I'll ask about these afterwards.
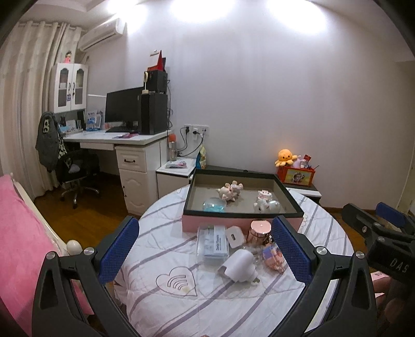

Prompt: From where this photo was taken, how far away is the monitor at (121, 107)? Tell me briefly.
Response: Somewhere near 145.5cm.

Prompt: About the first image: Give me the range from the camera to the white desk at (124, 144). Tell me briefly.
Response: 115.8cm.

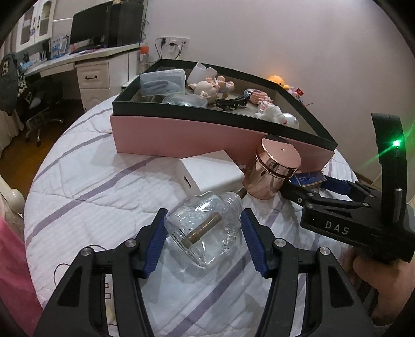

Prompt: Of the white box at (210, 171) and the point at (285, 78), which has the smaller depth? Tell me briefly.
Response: The white box at (210, 171) is nearer the lens.

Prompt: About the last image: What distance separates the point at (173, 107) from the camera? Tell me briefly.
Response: 12.7cm.

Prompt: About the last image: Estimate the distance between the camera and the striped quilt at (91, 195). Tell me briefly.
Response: Maybe 11.4cm.

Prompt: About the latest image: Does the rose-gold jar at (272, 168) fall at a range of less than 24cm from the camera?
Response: Yes

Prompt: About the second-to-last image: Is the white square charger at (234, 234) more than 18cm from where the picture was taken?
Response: Yes

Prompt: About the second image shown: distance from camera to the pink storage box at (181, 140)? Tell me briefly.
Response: Looks like 15.0cm.

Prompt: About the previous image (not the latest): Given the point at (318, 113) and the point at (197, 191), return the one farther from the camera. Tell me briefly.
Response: The point at (318, 113), I'd say.

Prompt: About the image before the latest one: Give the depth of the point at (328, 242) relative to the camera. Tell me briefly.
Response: It's about 27.3cm away.

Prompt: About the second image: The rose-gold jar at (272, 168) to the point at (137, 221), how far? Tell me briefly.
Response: Best guess: 11.8cm.

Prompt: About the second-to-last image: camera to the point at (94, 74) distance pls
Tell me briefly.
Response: Maybe 155.8cm.

